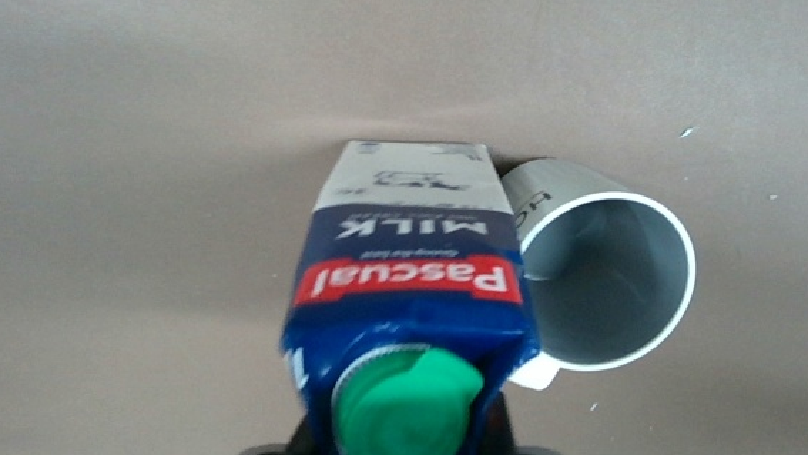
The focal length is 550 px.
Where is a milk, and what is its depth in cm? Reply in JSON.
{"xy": [408, 293], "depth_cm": 12.1}
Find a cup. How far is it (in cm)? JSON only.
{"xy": [609, 278], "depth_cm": 29.4}
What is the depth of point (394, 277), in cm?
12.8
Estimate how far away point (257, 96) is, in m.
0.288
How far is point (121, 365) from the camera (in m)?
0.328
